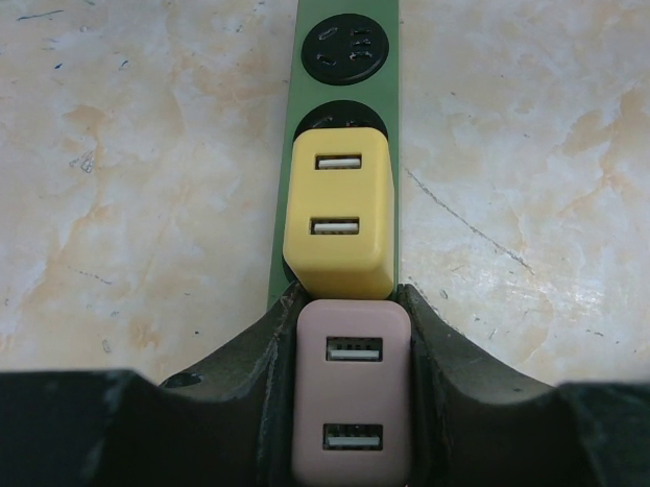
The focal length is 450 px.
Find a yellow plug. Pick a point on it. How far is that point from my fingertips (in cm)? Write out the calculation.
Where the fingertips would meet: at (352, 295), depth ≈ 14.9 cm
Yellow plug: at (340, 199), depth ≈ 11.2 cm
Ahead = object depth - fingertip depth = 11.2 - 14.9 = -3.7 cm
Right of the fingertips ≈ -0.3 cm
Down from the fingertips ≈ -2.8 cm
Distance = sqrt(ahead^2 + right^2 + down^2) = sqrt((-3.7)^2 + (-0.3)^2 + (-2.8)^2) = 4.6 cm
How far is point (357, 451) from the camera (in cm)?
9.3
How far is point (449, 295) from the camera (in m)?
0.183
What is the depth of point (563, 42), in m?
0.226
